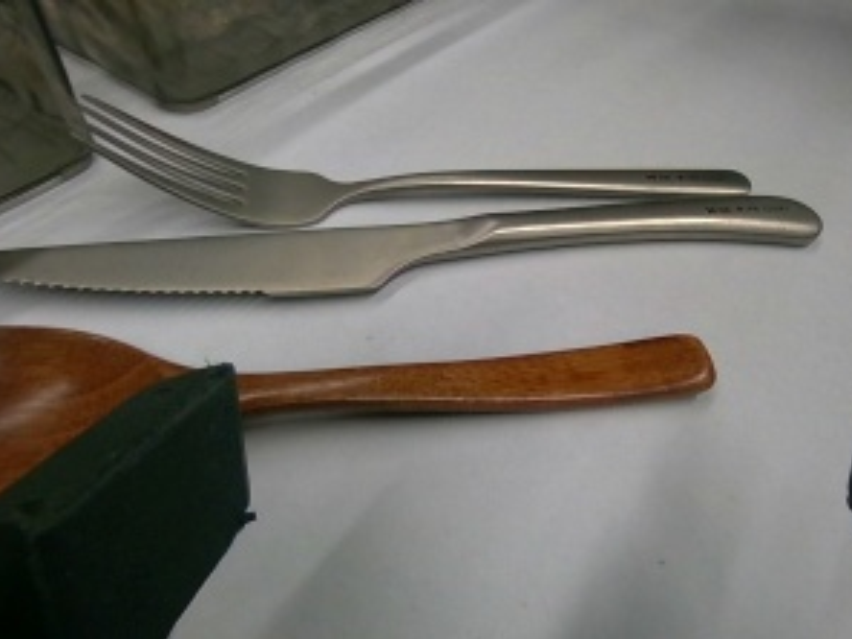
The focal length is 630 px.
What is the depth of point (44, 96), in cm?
15.1
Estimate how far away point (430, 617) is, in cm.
11.0
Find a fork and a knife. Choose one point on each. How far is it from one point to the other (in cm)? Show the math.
Fork: at (260, 194), depth ≈ 16.9 cm
Knife: at (323, 260), depth ≈ 15.4 cm
Gap across the image ≈ 2.9 cm
Depth gap = 16.9 - 15.4 = 1.5 cm
Distance = √(gap across the image² + depth gap²) = √(2.9² + 1.5²) = 3.3 cm
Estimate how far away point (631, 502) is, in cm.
12.8
